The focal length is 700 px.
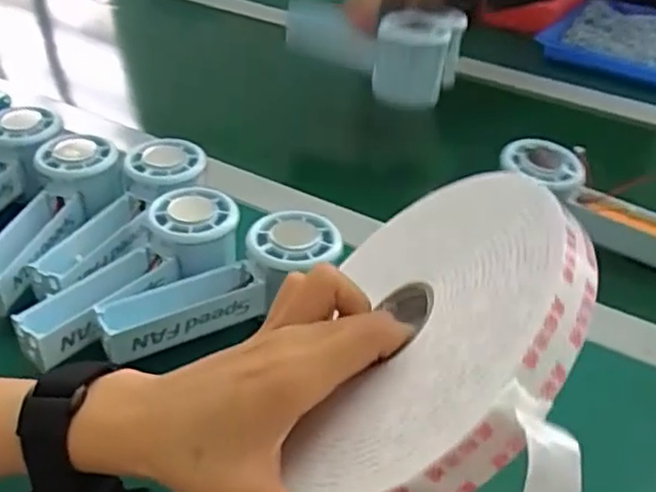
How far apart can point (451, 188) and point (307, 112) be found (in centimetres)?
78.0

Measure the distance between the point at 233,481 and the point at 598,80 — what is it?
2.177 feet

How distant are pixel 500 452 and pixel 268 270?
217 mm

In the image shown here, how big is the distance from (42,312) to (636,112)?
0.620 metres

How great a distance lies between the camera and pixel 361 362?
0.867ft

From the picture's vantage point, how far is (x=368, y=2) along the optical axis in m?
0.600

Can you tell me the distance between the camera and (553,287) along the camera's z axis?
23.0 centimetres

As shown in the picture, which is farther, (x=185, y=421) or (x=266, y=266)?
(x=266, y=266)

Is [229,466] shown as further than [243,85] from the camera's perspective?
No

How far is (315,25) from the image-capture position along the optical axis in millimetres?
625

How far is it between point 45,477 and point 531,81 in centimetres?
65.7

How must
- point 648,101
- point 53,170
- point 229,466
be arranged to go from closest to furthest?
point 229,466, point 53,170, point 648,101

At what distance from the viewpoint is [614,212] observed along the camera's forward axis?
0.509m

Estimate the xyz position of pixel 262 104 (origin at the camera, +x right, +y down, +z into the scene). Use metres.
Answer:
(-0.106, -0.226, 1.119)

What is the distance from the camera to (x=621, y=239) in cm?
51.2

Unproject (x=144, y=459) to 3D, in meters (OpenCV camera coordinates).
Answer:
(-0.073, 0.085, 0.272)

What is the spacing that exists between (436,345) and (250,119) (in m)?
0.944

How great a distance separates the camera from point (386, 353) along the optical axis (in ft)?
0.895

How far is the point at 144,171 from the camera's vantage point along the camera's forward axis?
0.469 meters

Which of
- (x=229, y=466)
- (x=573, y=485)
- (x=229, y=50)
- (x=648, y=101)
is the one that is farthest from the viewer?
(x=229, y=50)

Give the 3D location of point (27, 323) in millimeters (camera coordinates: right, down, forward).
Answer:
(-165, 43, 375)

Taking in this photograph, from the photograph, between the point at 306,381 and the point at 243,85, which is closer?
the point at 306,381

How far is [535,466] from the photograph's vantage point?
0.202m
